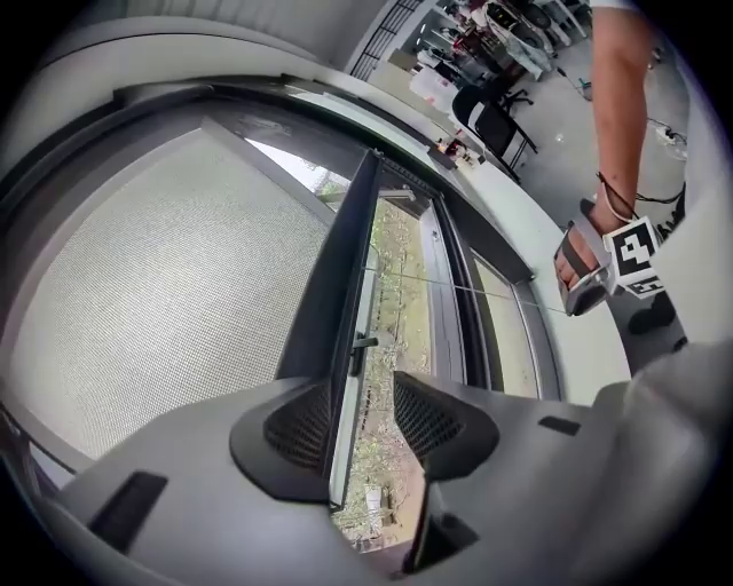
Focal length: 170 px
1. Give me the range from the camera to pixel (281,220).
Around 44.1 cm.
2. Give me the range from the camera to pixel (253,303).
Around 32.7 cm.
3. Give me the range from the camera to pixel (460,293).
Around 26.3 cm.
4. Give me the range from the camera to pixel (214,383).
Around 22.6 cm.
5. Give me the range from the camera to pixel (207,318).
Around 25.2 cm.
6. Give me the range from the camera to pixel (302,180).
Around 47.5 cm.
